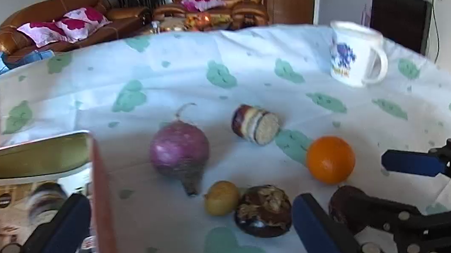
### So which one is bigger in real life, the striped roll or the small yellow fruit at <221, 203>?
The striped roll

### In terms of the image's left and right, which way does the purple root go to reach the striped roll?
Right

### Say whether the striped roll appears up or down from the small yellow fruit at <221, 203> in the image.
Up

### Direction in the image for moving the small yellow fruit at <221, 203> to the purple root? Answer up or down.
Up

